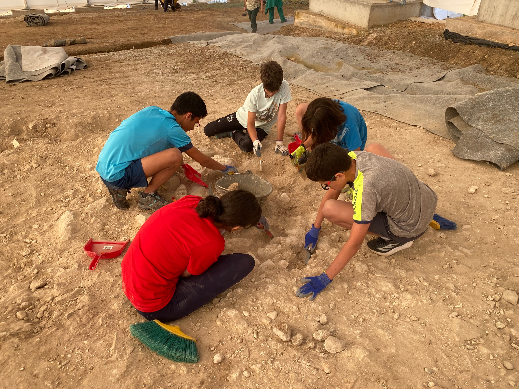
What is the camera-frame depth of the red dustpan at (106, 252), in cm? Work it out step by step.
Edges: (83, 247), (125, 247)
Real size across the line of sight ≈ 28.8 cm
Size in the image = 125 - 83 = 42 px
Focal length ≈ 340 px
Depth = focal length · real size / size in the image = 340 · 28.8 / 42 = 233.1 cm
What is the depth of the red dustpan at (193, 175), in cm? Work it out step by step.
Edges: (181, 166), (208, 187)
Real size across the line of sight ≈ 31.2 cm
Size in the image = √((208 - 181)² + (187 - 166)²) = 34 px
Depth = focal length · real size / size in the image = 340 · 31.2 / 34 = 312.0 cm
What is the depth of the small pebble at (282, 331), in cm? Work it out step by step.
Edges: (284, 322), (284, 341)
Real size across the line of sight ≈ 10.1 cm
Size in the image = 341 - 322 = 19 px
Depth = focal length · real size / size in the image = 340 · 10.1 / 19 = 180.7 cm
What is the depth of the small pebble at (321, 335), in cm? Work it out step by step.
Edges: (312, 336), (330, 333)
Real size across the line of sight ≈ 9.5 cm
Size in the image = √((330 - 312)² + (336 - 333)²) = 18 px
Depth = focal length · real size / size in the image = 340 · 9.5 / 18 = 179.4 cm
